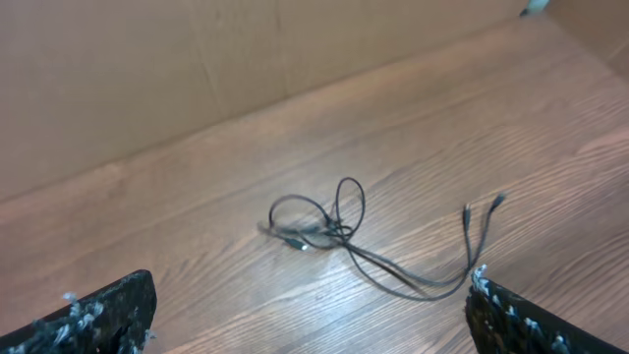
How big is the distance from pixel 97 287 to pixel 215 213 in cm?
22.3

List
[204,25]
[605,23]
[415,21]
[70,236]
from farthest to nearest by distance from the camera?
1. [605,23]
2. [415,21]
3. [70,236]
4. [204,25]

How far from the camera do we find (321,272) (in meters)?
0.542

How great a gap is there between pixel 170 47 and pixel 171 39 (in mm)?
14

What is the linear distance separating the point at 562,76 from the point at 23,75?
105.4cm

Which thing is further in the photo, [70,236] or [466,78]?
[466,78]

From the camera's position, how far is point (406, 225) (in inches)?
22.87

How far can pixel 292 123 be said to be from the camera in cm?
68.4

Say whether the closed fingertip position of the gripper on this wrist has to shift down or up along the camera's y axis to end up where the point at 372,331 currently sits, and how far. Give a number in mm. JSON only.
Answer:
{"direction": "down", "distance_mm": 209}

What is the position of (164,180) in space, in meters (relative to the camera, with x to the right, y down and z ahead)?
(-0.294, 0.005, 0.619)

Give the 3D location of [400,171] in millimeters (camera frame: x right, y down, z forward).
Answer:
(168, -12, 632)

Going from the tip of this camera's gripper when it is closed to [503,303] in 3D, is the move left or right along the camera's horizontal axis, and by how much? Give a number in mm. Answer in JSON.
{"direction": "right", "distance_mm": 48}

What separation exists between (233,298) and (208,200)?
18.7 cm

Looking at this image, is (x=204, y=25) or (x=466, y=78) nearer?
(x=204, y=25)

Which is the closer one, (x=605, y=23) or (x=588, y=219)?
(x=588, y=219)

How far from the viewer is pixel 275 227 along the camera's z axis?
0.578 metres

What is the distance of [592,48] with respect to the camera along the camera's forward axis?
2.604 ft

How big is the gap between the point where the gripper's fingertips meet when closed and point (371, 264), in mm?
478

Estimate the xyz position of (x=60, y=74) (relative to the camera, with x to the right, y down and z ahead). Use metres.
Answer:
(-0.371, -0.150, 0.459)

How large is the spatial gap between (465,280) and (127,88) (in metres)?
0.650

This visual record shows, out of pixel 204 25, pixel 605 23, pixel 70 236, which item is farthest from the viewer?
pixel 605 23

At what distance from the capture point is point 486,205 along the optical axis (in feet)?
1.970

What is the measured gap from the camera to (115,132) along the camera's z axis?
0.583 m

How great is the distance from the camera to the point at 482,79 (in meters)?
0.750

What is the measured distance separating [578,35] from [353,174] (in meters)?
0.723

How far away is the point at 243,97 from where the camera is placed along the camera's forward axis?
65.5 centimetres

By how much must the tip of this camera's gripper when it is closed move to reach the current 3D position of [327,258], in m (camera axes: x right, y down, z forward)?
(0.022, 0.105, 0.458)
